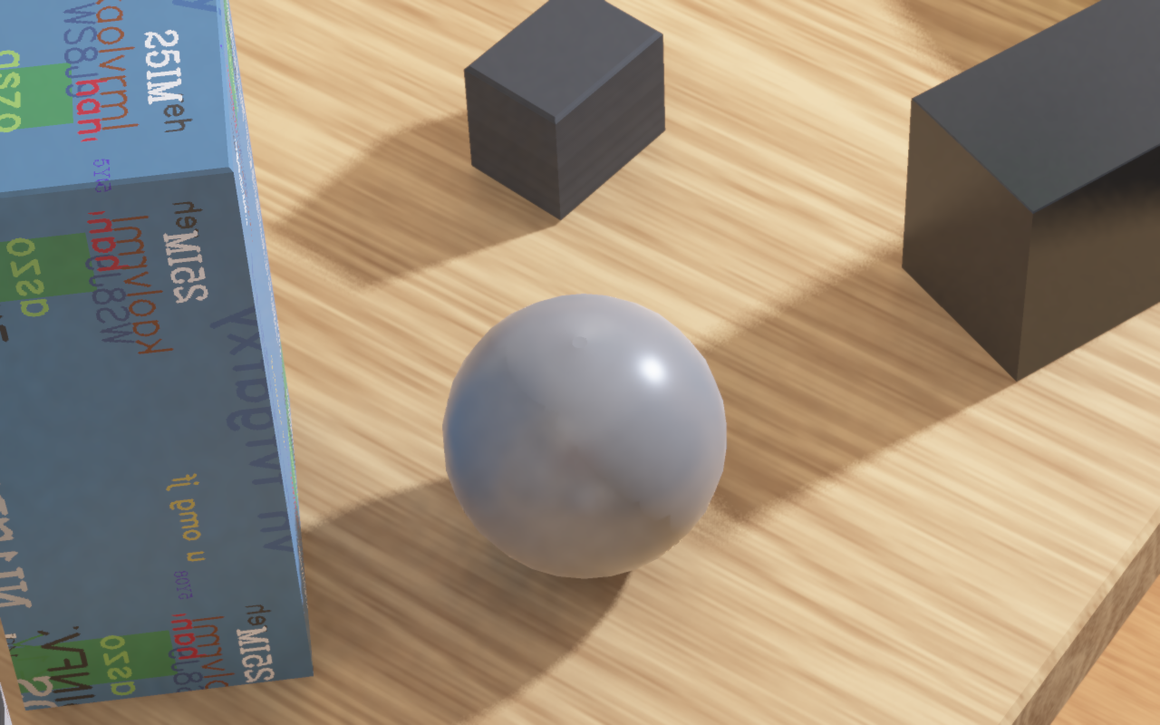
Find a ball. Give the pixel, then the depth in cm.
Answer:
(584, 436), 77.3 cm

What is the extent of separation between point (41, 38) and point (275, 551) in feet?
0.438

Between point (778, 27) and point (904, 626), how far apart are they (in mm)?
205

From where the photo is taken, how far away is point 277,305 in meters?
0.881

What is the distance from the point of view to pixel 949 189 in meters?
0.840

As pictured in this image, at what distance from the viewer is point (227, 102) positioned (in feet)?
2.254

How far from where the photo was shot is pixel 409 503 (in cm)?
83.7

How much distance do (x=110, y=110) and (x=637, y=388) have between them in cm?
15.1

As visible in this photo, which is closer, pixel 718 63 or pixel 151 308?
pixel 151 308

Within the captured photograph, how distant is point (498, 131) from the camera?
0.889 metres

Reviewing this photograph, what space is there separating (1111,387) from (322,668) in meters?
0.209

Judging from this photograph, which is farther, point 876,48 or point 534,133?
point 876,48

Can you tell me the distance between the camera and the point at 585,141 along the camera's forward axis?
34.84 inches

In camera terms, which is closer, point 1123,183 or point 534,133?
point 1123,183

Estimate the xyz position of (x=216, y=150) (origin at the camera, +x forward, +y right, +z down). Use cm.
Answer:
(67.7, -7.2, -4.2)

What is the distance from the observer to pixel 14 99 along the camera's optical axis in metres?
0.689

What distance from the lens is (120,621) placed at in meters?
0.779

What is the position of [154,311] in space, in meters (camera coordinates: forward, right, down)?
(0.702, -0.087, -0.010)
